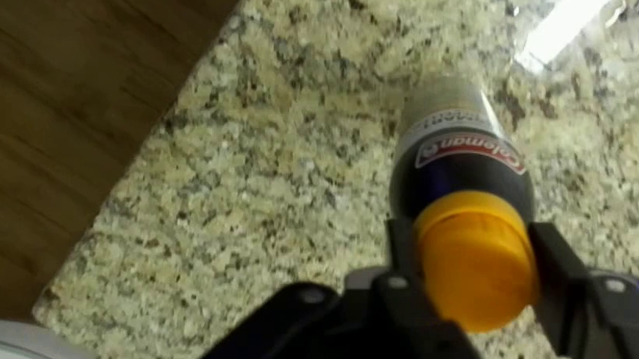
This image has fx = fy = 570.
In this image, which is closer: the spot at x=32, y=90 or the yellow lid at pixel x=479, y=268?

the yellow lid at pixel x=479, y=268

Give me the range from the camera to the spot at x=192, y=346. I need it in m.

0.515 m

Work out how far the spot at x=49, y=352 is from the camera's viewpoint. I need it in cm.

114.1 cm

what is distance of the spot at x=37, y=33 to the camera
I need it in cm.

133.5 cm

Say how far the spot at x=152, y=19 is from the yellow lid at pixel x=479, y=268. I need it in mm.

1273 mm

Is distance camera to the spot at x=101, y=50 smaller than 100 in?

yes

